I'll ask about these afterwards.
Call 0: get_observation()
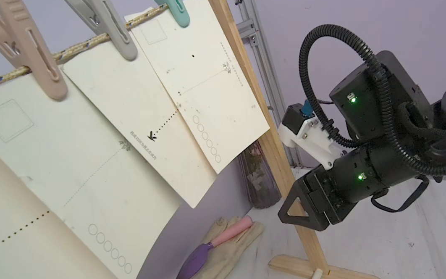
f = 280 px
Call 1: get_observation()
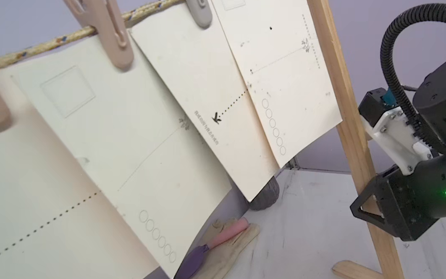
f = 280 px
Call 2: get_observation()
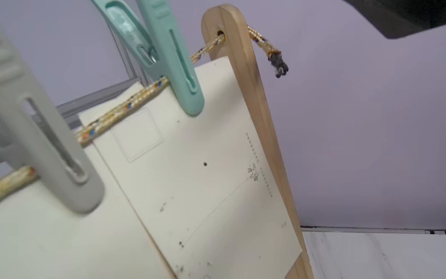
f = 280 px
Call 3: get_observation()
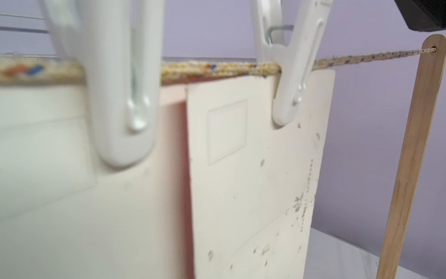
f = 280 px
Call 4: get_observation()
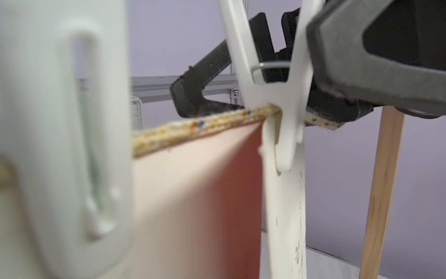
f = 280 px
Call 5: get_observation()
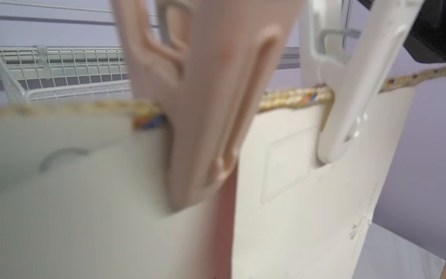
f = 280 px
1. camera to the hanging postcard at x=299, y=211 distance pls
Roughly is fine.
approximately 87 mm
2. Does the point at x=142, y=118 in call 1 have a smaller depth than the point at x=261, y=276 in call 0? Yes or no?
yes
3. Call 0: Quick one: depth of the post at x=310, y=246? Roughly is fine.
approximately 438 mm
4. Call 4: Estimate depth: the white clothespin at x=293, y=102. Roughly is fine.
approximately 91 mm
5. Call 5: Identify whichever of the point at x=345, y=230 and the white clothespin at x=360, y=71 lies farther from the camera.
the point at x=345, y=230
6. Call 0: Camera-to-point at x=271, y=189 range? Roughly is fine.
approximately 713 mm
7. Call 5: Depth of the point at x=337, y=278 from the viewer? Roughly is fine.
approximately 135 mm
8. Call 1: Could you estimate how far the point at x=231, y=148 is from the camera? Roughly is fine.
approximately 237 mm
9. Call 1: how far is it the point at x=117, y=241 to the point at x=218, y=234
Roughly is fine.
approximately 441 mm
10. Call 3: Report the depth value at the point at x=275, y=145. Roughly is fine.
approximately 123 mm
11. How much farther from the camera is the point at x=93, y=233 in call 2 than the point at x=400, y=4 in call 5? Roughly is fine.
64 mm
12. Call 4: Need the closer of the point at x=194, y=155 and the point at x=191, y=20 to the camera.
the point at x=194, y=155
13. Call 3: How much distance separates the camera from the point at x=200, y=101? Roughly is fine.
approximately 85 mm
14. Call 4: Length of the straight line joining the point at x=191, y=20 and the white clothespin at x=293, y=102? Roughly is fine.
approximately 610 mm
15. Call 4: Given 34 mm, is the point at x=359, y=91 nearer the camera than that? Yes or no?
no
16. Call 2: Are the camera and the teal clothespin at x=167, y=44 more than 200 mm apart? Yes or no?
no
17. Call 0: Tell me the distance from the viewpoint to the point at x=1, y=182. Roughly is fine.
approximately 190 mm
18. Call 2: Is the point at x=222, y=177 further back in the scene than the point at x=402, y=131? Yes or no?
no
